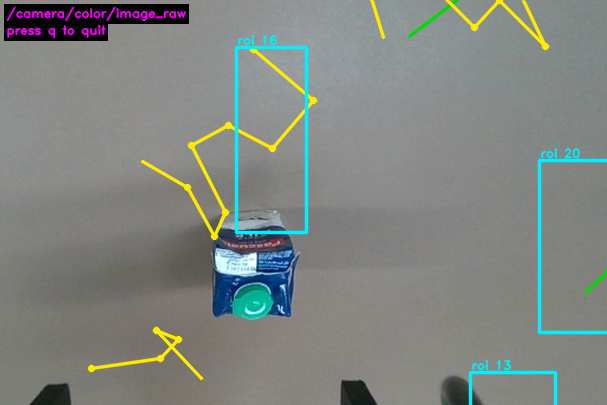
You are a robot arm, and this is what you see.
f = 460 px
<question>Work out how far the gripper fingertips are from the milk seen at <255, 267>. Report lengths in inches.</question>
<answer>My estimate: 8.9 in.</answer>
